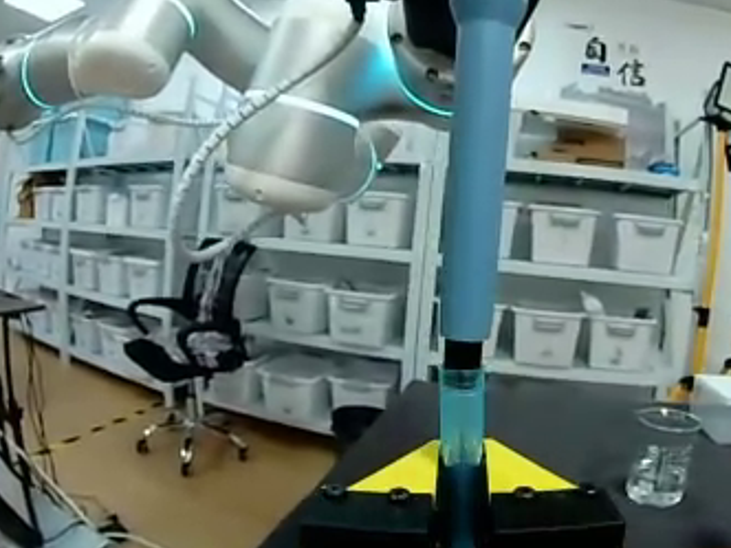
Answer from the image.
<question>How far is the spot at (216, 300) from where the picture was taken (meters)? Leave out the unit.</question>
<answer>1.94</answer>
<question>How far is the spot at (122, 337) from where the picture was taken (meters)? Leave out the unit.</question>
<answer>2.58</answer>
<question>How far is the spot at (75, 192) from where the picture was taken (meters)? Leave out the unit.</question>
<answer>2.82</answer>
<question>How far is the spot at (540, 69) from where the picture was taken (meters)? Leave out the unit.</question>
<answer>2.21</answer>
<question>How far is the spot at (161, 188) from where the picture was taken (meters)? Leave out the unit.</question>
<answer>2.42</answer>
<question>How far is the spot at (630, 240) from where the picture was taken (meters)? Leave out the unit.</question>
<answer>1.63</answer>
